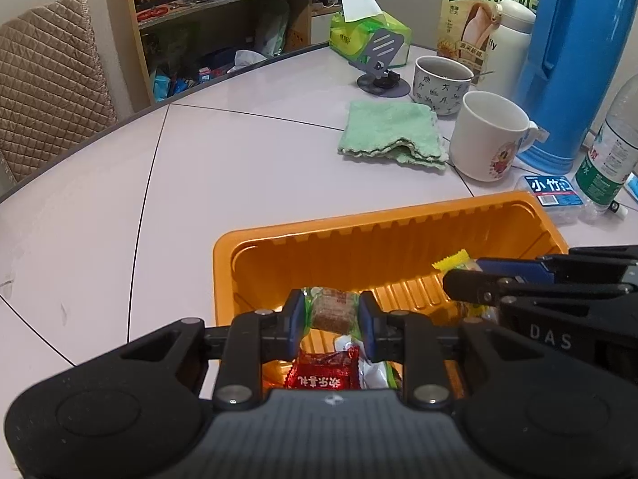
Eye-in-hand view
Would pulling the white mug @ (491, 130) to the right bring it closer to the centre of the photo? No
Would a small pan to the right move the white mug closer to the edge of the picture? No
